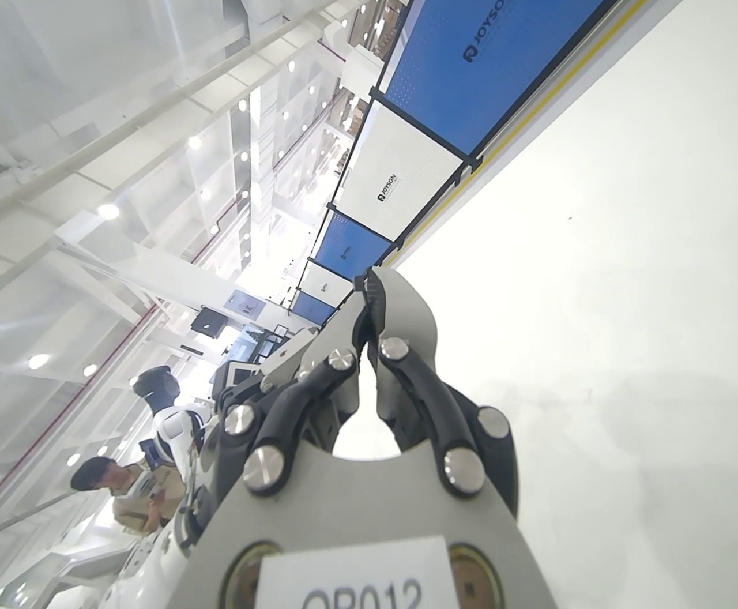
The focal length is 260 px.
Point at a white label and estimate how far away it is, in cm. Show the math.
Pixel: (408, 574)
Endpoints: (260, 572), (451, 572)
Size in the image = 451 - 260 = 191 px
Physical size ~ 3.5 cm
Distance = focal length * physical size / size in the image = 260 * 3.5 / 191 = 4.8 cm
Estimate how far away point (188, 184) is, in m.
4.650
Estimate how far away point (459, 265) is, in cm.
43.4
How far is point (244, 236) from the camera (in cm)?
631.1
